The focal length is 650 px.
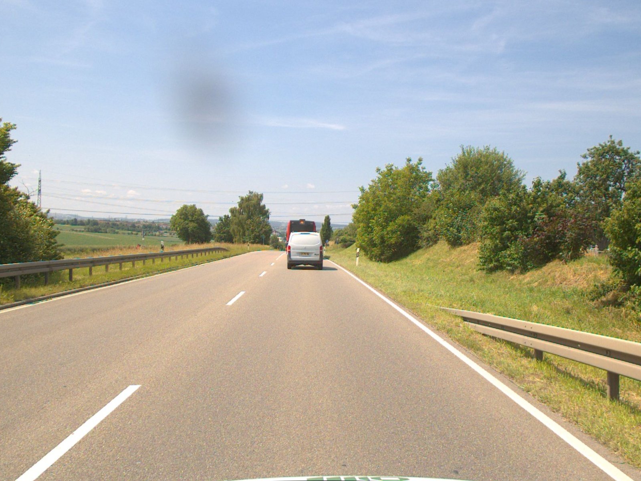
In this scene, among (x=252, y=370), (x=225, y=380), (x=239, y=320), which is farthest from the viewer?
(x=239, y=320)

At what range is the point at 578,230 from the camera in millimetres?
20788

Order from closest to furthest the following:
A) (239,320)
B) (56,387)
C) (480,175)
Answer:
(56,387) < (239,320) < (480,175)

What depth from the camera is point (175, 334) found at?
10.2m

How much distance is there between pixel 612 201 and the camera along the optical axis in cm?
1383

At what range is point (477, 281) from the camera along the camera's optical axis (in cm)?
2395

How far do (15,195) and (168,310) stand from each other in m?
14.7

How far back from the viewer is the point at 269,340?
32.1ft

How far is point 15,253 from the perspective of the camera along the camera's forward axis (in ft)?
71.5

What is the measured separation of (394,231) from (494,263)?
24828mm

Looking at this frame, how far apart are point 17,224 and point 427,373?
19.6 metres

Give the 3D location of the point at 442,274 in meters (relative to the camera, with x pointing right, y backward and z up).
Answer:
(5.39, -28.44, -1.41)

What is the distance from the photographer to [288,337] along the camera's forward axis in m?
10.1

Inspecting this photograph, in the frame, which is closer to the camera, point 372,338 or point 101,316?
point 372,338

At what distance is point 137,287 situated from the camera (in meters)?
19.7

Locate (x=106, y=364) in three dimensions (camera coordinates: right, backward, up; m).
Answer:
(-2.57, -7.79, -1.42)

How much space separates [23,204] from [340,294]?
39.8 feet

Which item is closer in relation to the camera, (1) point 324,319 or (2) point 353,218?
(1) point 324,319

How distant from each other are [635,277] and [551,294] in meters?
2.83

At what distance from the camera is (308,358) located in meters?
8.29

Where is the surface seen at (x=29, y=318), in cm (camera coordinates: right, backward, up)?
(-546, -1215, -138)

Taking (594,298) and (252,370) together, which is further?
(594,298)

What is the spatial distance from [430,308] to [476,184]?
3754 centimetres
